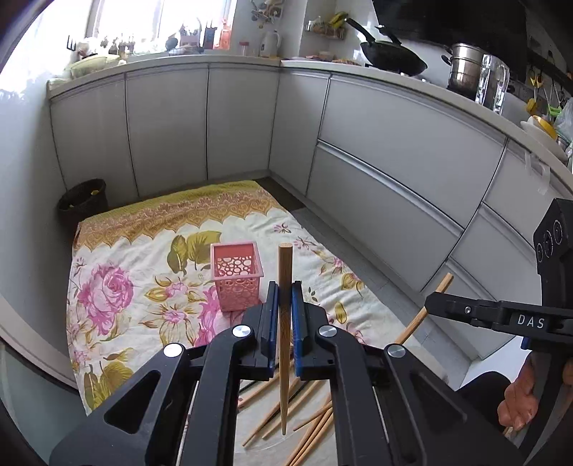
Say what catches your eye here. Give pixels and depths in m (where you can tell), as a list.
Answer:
- pink perforated plastic utensil holder (236,276)
- flowered bedsheet (118,286): 0.346 m
- single tapered wooden chopstick (284,341): 0.127 m

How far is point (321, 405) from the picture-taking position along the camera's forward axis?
0.255 meters

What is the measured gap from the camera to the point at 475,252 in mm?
506

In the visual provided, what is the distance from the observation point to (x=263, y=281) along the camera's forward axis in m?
0.433

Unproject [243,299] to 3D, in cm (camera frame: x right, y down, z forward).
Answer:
(-7.2, 10.8, 35.2)

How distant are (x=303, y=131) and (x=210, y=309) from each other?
0.941 meters

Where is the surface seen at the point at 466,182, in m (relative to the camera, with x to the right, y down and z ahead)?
(0.536, -0.154, 0.484)

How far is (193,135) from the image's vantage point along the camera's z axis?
962 mm

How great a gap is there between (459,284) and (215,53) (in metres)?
1.874

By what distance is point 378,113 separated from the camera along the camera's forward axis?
2.155 feet

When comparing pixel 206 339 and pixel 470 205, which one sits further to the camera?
pixel 470 205

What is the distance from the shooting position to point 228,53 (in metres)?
1.139

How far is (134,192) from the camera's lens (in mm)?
931

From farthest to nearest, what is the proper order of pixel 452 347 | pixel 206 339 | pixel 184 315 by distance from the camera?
1. pixel 452 347
2. pixel 184 315
3. pixel 206 339

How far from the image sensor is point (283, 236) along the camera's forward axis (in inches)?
21.51

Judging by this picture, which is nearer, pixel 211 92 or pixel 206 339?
pixel 206 339

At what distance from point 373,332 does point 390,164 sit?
58.3cm

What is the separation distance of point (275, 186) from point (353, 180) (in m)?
0.625
